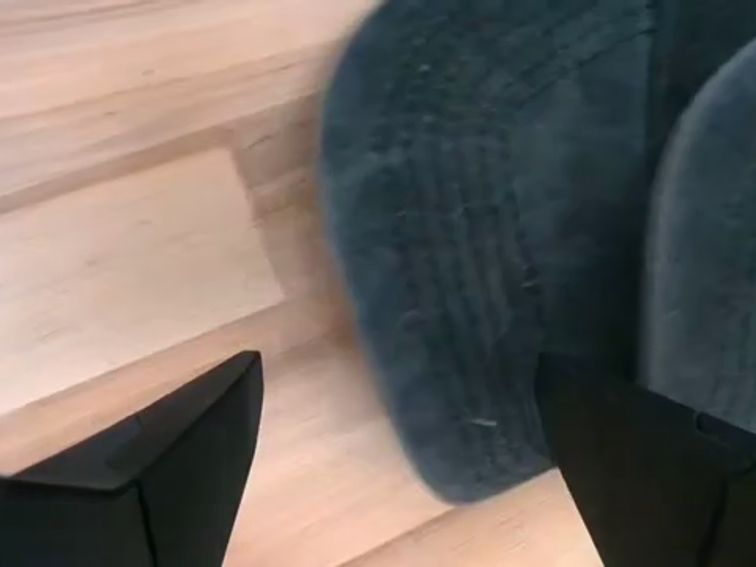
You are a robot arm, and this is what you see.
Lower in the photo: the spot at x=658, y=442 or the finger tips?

The spot at x=658, y=442 is lower in the photo.

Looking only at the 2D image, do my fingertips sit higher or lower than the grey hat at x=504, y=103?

In the 2D image, the fingertips appear lower than the grey hat at x=504, y=103.

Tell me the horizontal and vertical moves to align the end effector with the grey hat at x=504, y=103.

It needs 1.1 in right and 2.2 in up.

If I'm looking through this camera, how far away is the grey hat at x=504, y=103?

That's 5.1 in.

